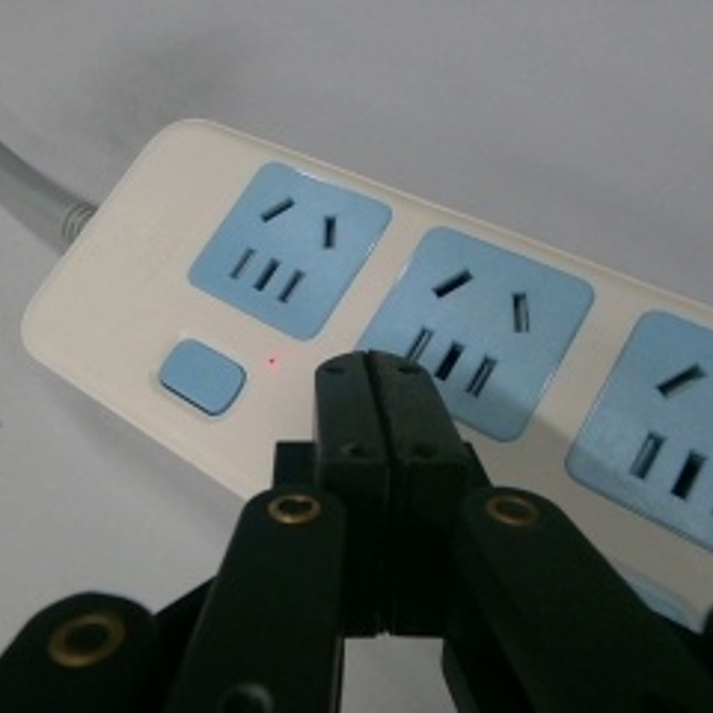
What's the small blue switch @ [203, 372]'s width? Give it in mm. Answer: The true width of the small blue switch @ [203, 372] is 12 millimetres.
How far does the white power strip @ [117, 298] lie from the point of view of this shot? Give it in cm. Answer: The white power strip @ [117, 298] appears at a camera distance of 14.0 centimetres.
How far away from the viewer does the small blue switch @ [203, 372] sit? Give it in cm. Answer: The small blue switch @ [203, 372] sits 12.8 centimetres from the camera.
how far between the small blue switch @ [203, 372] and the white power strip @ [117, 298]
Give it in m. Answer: The real-world distance between the small blue switch @ [203, 372] and the white power strip @ [117, 298] is approximately 0.028 metres.
